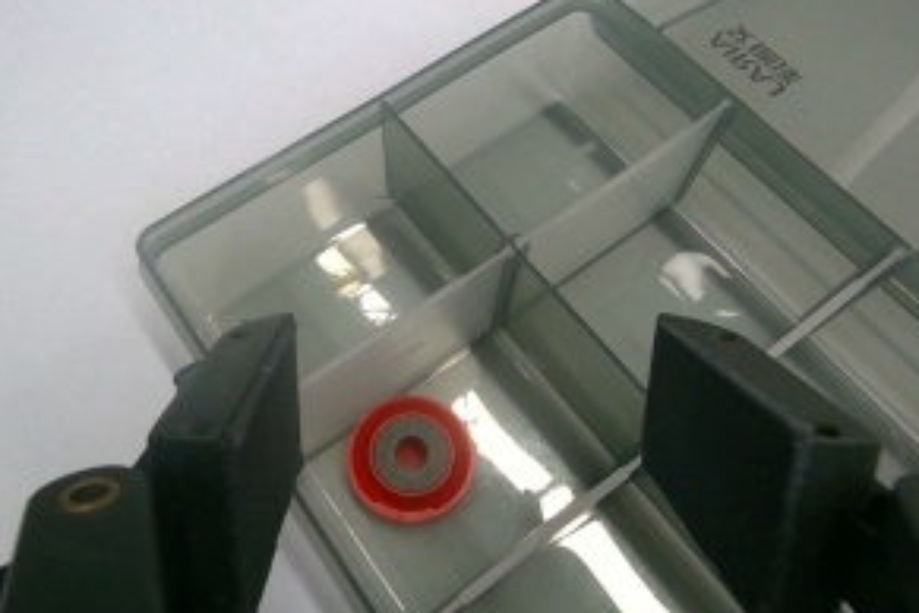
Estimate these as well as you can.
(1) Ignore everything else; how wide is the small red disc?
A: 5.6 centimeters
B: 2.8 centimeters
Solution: B: 2.8 centimeters
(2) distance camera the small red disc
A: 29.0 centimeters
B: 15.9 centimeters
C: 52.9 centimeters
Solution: B: 15.9 centimeters
